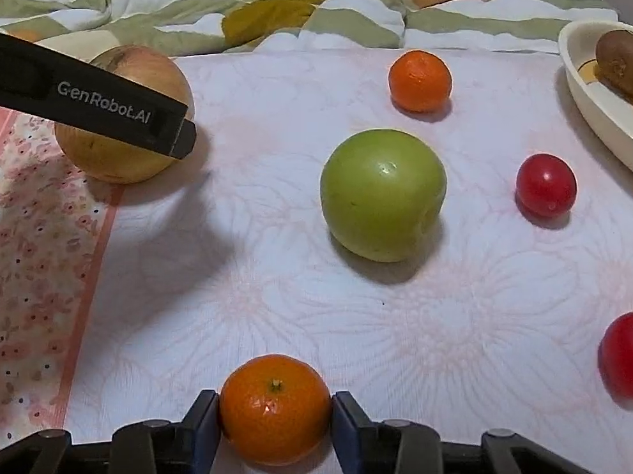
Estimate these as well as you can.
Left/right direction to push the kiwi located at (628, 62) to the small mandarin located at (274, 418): left.
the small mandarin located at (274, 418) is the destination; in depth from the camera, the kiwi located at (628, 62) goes closer
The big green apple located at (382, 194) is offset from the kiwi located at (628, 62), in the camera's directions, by 0.198 meters to the left, 0.118 meters down and 0.056 meters back.
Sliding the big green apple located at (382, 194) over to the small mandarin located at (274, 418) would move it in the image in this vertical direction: down.
